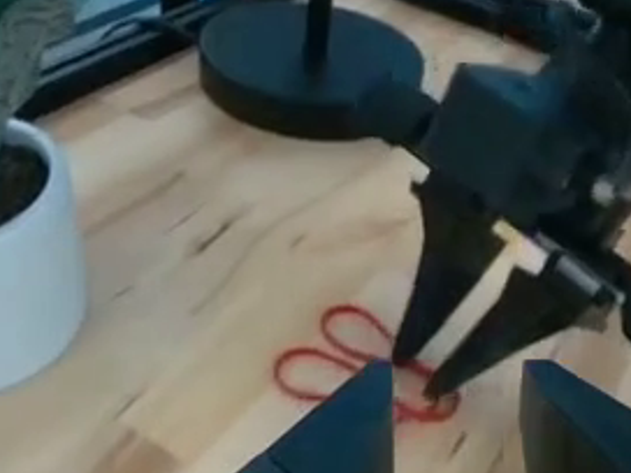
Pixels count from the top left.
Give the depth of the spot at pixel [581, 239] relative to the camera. Roughly 27.0 centimeters.
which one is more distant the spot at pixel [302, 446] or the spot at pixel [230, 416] The more distant is the spot at pixel [230, 416].
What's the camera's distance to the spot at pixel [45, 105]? It's roughly 47.2 centimeters from the lens.
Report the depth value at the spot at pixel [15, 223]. Estimated at 28.1 centimeters.
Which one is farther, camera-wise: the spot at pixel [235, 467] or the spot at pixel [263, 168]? The spot at pixel [263, 168] is the farther one.
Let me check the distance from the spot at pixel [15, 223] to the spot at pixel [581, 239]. I'd say 20.5 centimeters.
